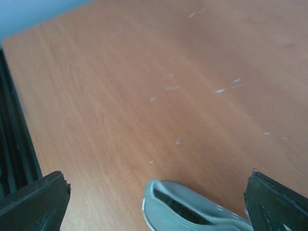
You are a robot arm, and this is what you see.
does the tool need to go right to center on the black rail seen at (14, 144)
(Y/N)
N
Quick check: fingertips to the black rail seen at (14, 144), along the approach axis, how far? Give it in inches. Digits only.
7.4
